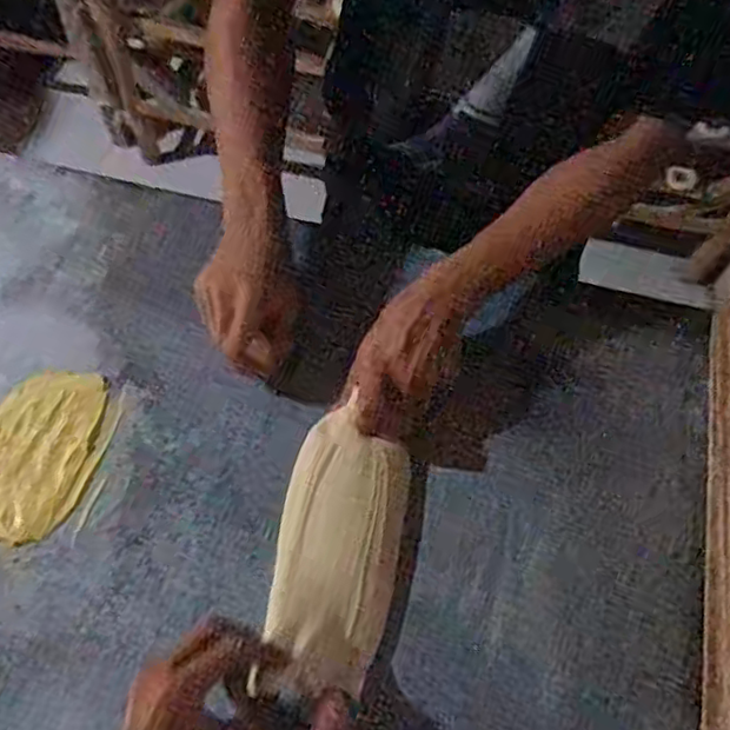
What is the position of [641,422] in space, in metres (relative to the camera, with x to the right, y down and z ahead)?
(0.239, 0.050, 0.615)

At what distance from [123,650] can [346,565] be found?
16.4 cm

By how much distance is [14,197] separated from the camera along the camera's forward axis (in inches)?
27.28

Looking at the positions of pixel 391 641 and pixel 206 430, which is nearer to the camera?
pixel 391 641

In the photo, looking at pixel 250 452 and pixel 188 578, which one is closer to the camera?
pixel 188 578

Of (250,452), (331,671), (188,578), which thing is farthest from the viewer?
(250,452)

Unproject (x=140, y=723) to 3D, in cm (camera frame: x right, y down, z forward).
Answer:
(-12.3, 19.8, 39.8)

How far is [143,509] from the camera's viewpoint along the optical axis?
548 mm

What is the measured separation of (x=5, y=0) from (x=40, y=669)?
1.596 metres

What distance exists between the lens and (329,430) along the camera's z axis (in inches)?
22.25

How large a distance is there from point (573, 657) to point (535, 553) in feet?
0.258

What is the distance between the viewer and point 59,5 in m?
1.578

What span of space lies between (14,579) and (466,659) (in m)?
0.329

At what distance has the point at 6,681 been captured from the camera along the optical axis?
1.598ft

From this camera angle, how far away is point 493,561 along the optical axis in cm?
55.6

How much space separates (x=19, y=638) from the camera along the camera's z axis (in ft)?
1.638

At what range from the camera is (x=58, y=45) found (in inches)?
64.04

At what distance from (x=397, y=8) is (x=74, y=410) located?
1.445ft

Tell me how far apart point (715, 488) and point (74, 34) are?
5.421ft

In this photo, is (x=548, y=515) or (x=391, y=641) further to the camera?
(x=548, y=515)

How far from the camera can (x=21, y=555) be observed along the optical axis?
1.724ft

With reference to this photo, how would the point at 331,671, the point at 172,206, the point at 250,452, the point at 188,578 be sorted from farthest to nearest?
1. the point at 172,206
2. the point at 250,452
3. the point at 188,578
4. the point at 331,671

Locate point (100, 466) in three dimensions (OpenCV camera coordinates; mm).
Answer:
(-206, 80, 562)
